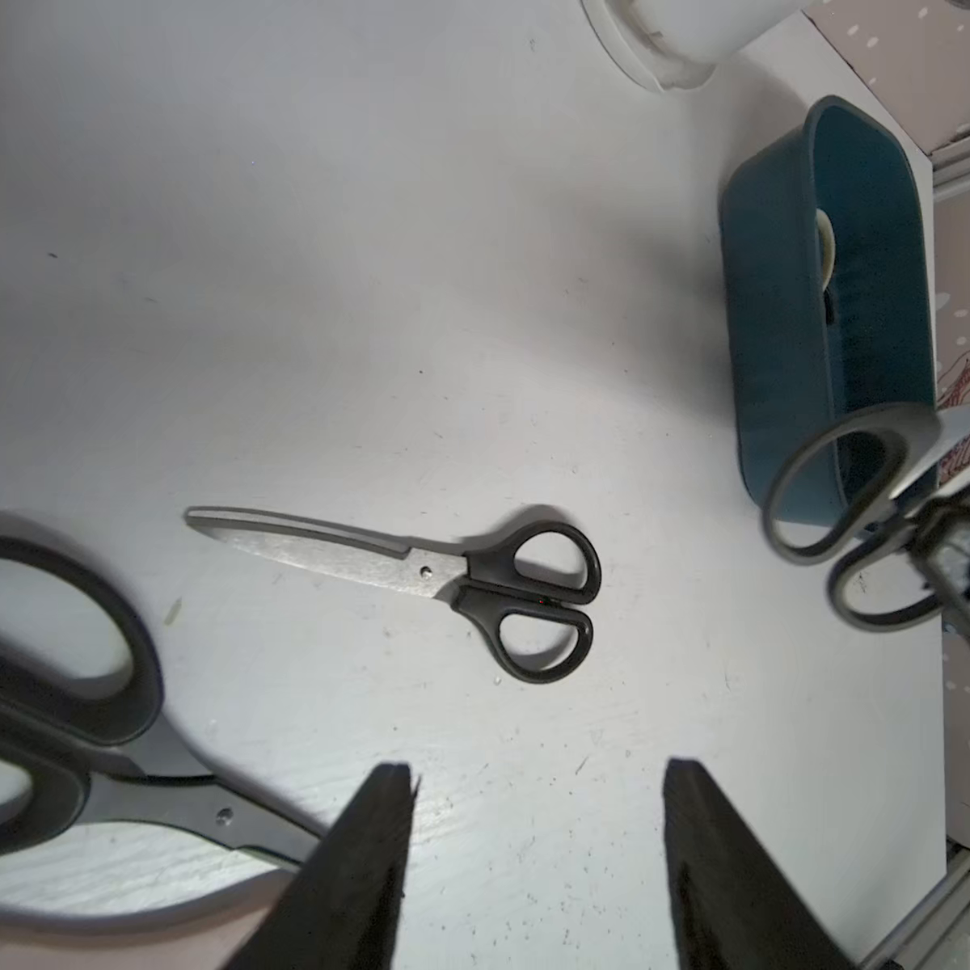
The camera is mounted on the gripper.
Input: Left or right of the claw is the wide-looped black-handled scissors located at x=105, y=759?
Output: left
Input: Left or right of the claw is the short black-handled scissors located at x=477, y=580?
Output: left
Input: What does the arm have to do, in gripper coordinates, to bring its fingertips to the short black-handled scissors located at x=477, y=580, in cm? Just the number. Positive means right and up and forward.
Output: (-2.6, -5.1, 12.1)
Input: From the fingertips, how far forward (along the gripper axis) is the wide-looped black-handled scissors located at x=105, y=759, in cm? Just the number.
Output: 4.1
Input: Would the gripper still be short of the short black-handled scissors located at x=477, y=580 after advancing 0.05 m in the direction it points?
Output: yes
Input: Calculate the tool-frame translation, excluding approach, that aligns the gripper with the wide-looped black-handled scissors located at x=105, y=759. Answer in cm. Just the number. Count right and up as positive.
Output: (-12.3, -4.9)
